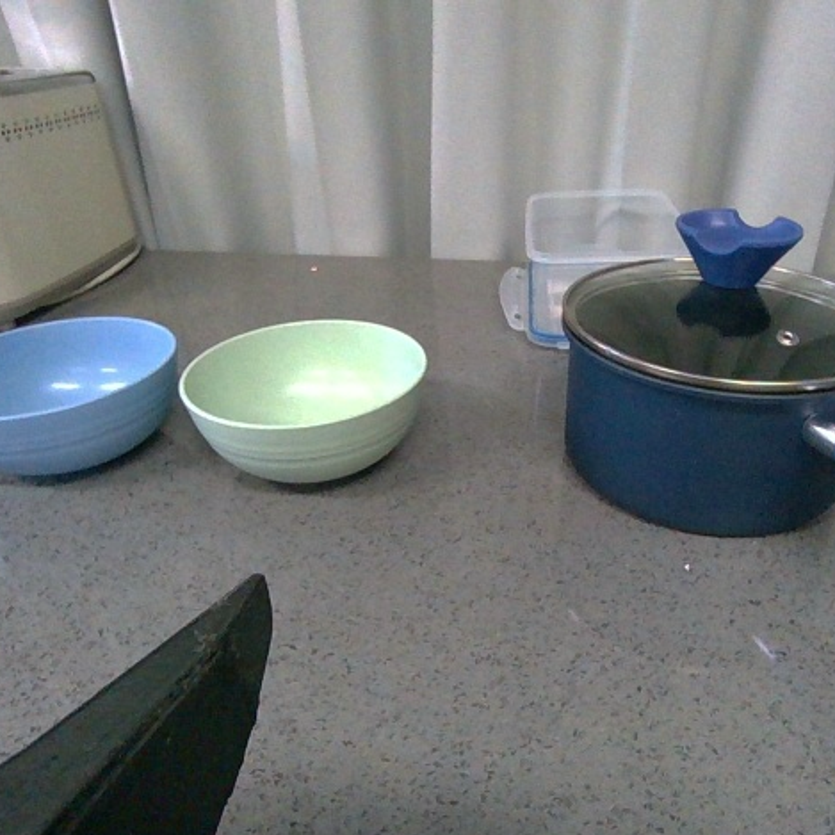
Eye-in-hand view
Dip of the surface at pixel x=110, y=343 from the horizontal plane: 63°
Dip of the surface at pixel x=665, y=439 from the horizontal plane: 85°
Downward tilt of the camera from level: 29°
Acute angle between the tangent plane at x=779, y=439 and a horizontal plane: 87°
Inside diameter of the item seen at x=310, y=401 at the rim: 4.9 inches
